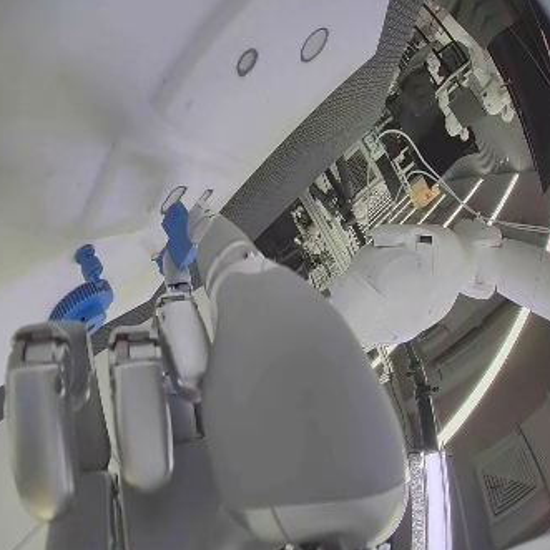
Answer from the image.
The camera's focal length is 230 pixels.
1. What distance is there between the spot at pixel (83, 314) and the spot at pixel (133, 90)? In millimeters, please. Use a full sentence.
The vector from the spot at pixel (83, 314) to the spot at pixel (133, 90) has a length of 141 mm.
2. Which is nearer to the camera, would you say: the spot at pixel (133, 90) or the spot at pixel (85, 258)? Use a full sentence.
Comparing the spot at pixel (133, 90) with the spot at pixel (85, 258), the nearer to the camera is the spot at pixel (133, 90).
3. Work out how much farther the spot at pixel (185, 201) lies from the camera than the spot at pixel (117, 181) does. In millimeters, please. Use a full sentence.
The extra depth of the spot at pixel (185, 201) over the spot at pixel (117, 181) is 70 mm.
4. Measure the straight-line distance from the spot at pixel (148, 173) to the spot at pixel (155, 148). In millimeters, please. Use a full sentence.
A string stretched from the spot at pixel (148, 173) to the spot at pixel (155, 148) would measure 15 mm.
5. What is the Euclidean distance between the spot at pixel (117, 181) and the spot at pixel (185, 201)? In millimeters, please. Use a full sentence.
Going straight from the spot at pixel (117, 181) to the spot at pixel (185, 201) covers 71 mm.
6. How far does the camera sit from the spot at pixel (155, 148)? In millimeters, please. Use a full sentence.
From the lens, the spot at pixel (155, 148) is about 96 mm away.
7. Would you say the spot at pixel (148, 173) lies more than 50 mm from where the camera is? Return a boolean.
True
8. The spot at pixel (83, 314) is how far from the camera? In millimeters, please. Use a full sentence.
The spot at pixel (83, 314) has a depth from the camera of 130 mm.
